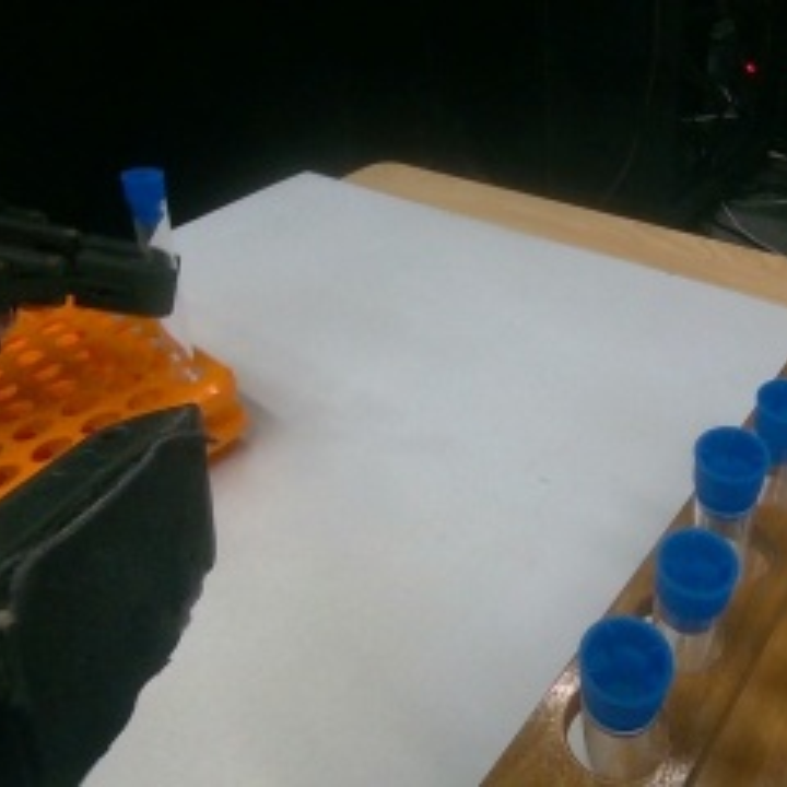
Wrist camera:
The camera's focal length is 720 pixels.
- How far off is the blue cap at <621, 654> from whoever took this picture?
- 12.7cm.
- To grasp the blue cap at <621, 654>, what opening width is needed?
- 1.5cm.
